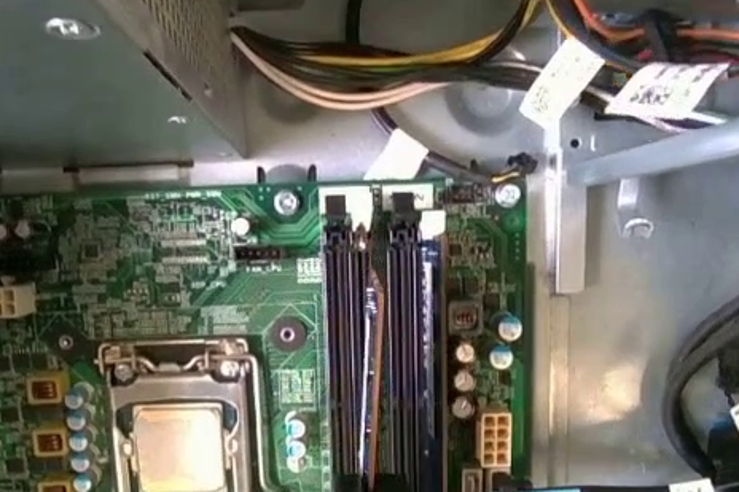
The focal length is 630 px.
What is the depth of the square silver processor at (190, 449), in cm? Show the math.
Physical size ≈ 3.1 cm
Edges: (133, 452), (224, 448)
Apparent size = sqrt((224 - 133)^2 + (452 - 448)^2) = 91 px
Distance from the camera = focal length * physical size / apparent size = 630 * 3.1 / 91 = 21.5 cm
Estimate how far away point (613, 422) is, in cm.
23.5
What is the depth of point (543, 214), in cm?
21.4
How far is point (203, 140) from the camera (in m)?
0.17
